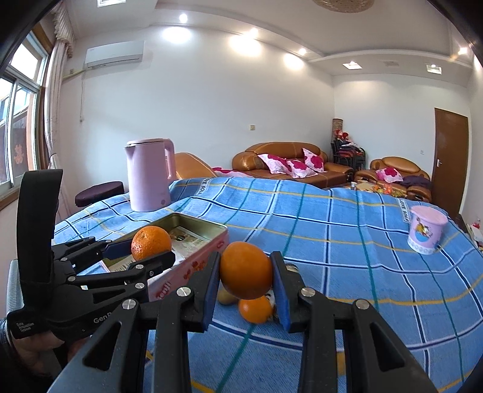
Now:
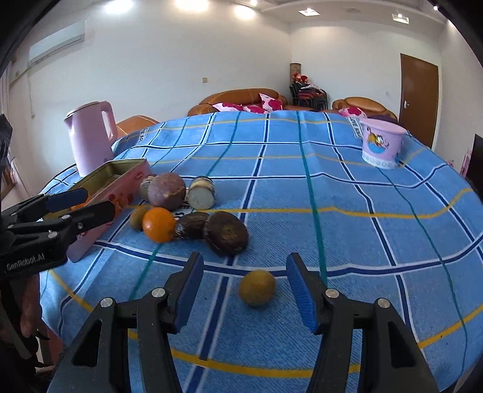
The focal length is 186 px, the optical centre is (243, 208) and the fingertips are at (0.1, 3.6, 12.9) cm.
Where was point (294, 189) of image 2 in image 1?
[359, 280]
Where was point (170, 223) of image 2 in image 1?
[269, 309]
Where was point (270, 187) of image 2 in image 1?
[340, 277]
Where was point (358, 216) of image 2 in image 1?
[405, 305]
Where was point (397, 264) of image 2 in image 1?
[426, 341]
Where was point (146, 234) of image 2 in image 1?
[242, 314]
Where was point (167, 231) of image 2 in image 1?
[266, 316]
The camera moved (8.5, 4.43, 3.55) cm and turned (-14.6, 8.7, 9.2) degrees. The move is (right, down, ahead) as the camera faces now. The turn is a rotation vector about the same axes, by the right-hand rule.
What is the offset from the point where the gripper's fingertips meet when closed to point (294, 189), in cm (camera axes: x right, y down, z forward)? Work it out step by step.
In image 1: (359, 280)
Lens distortion: too large to triangulate
Estimated depth ≈ 23.4 cm
Right of the camera = (x − centre x) × depth / focal length = (294 − 243) × 23.4 / 186 = 6.4 cm
Down from the camera = (y − centre y) × depth / focal length = (189 − 208) × 23.4 / 186 = -2.4 cm
Offset = (right, down, depth) − fingertips = (6.4, -2.4, 23.4) − (0.1, 3.6, 12.9) = (6.3, -6.0, 10.5) cm
Between the fingers? no
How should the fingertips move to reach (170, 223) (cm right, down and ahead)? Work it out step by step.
In image 1: (269, 309)
Lens distortion: too large to triangulate
Estimated depth ≈ 17.2 cm
Right of the camera ≈ -7.2 cm
Down from the camera ≈ 1.5 cm
Offset = (right, down, depth) − fingertips = (-7.2, 1.5, 17.2) − (0.1, 3.6, 12.9) = (-7.3, -2.1, 4.3) cm
Between the fingers? no
